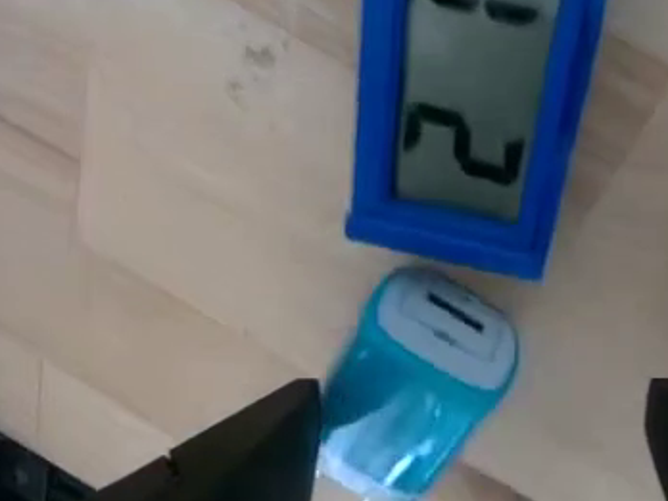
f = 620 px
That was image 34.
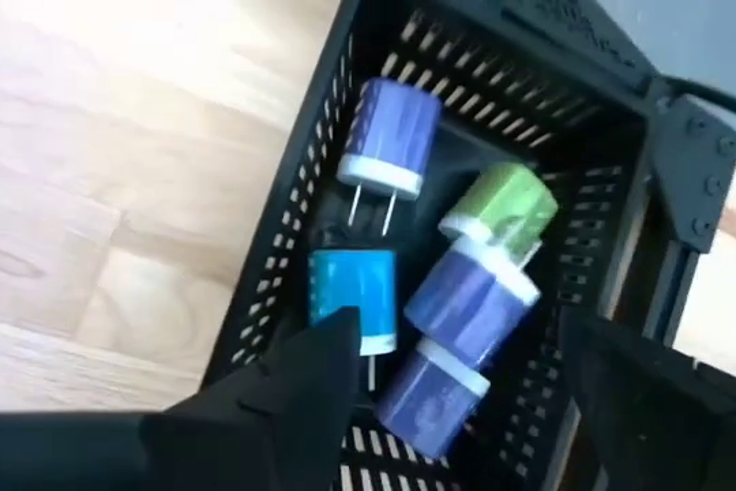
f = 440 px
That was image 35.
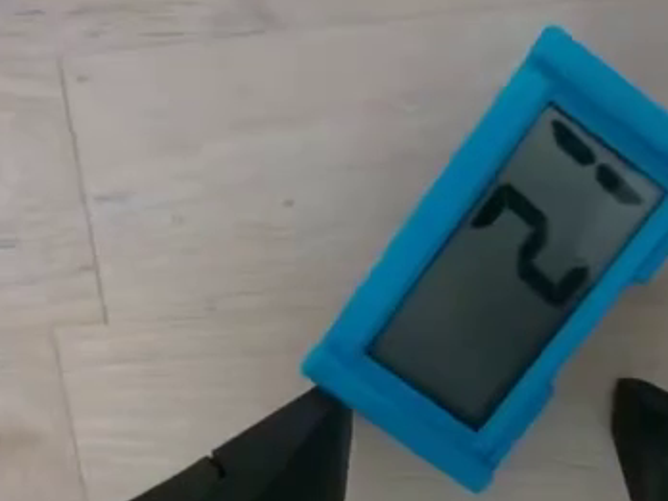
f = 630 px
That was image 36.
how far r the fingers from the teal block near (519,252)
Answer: 34 millimeters
